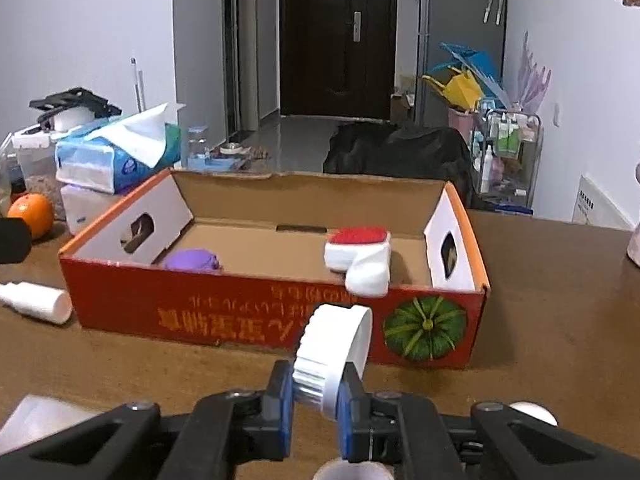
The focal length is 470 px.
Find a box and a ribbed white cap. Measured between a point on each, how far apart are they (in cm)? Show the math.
Box: pixel (266, 227), depth ≈ 54.7 cm
Ribbed white cap: pixel (338, 335), depth ≈ 13.5 cm
Gap in the image plane ≈ 9.0 cm
Depth gap = 54.7 - 13.5 = 41.2 cm
Distance = sqrt(gap in the image plane^2 + depth gap^2) = sqrt(9.0^2 + 41.2^2) = 42.2 cm
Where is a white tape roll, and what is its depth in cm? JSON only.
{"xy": [338, 477], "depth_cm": 23.0}
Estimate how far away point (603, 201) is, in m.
1.161
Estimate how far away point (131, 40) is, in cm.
248.7
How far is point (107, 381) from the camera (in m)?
0.316
